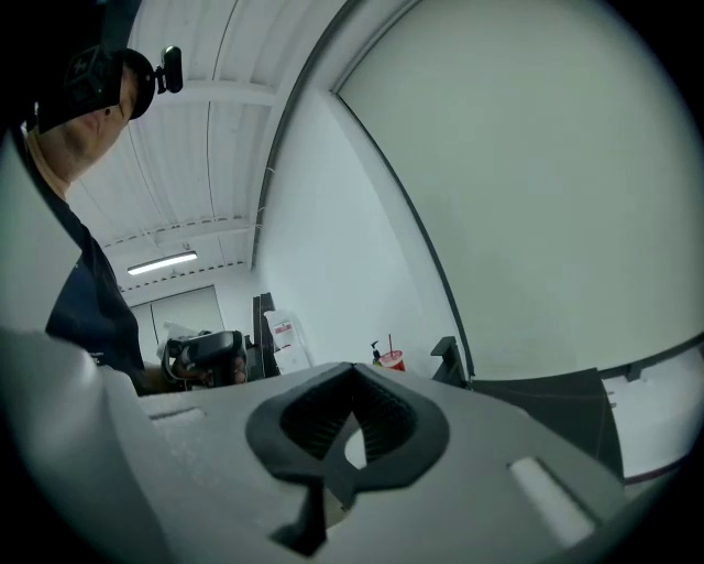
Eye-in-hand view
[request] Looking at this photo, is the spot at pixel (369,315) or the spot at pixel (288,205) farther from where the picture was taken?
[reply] the spot at pixel (288,205)
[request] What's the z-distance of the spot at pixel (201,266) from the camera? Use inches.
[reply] around 105.0 inches
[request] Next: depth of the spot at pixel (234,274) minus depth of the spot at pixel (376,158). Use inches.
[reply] around 101.4 inches
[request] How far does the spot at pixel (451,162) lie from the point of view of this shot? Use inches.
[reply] around 18.9 inches
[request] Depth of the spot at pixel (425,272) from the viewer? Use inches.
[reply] around 25.3 inches
